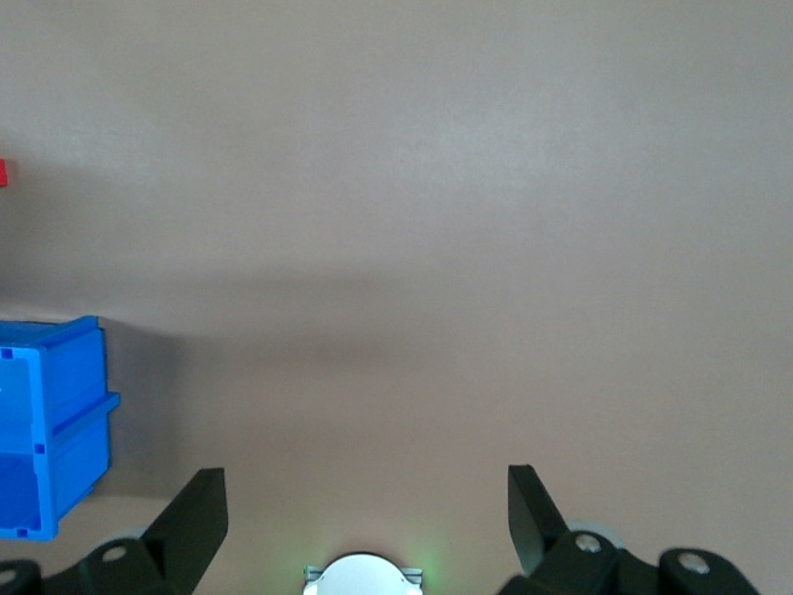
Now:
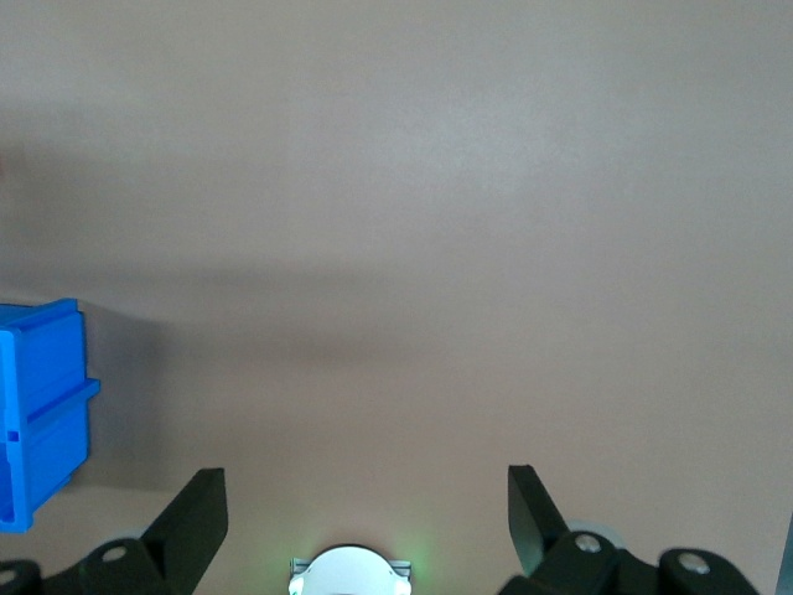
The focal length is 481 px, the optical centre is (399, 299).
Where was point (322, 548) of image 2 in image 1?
[335, 556]
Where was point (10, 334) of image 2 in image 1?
[36, 351]
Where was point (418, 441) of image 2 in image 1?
[427, 450]
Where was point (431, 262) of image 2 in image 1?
[437, 274]
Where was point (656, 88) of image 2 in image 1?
[654, 101]
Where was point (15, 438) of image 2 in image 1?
[41, 450]
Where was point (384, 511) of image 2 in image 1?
[395, 518]
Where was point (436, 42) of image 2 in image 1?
[437, 63]
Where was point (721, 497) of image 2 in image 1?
[732, 503]
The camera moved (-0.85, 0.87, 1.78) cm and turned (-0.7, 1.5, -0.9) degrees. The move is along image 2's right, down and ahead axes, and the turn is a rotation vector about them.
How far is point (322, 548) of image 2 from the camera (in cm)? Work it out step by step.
In image 1: (335, 556)
Lens distortion: small
Corrected for the turn = (335, 556) rotated by (0.7, -1.5, 0.9) degrees = (319, 548)
Parallax in x = 319 - 322 = -3 px, too small to triangulate
Depth by eye ≈ 74.5 cm
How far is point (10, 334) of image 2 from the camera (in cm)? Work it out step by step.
In image 1: (36, 351)
Lens distortion: small
Corrected for the turn = (36, 351) rotated by (0.7, -1.5, 0.9) degrees = (16, 340)
Parallax in x = 16 - 10 = 6 px, too small to triangulate
Depth by eye ≈ 52.1 cm
